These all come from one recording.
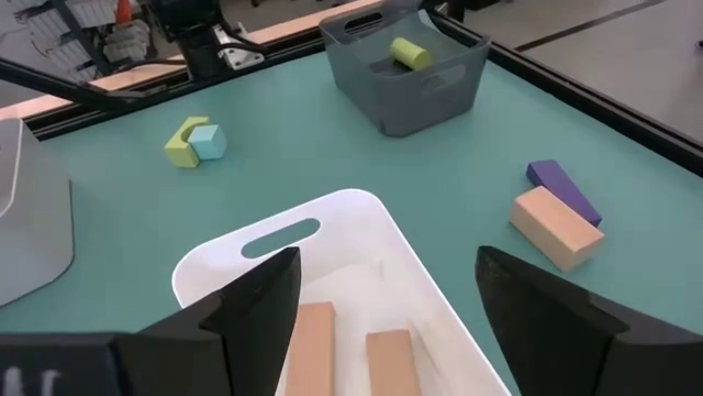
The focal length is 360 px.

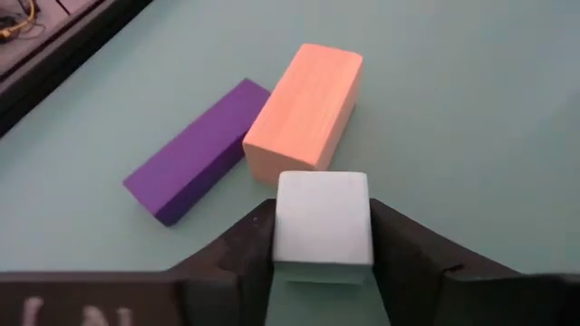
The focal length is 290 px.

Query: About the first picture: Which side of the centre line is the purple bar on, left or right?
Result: Right.
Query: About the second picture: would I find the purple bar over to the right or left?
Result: Left.
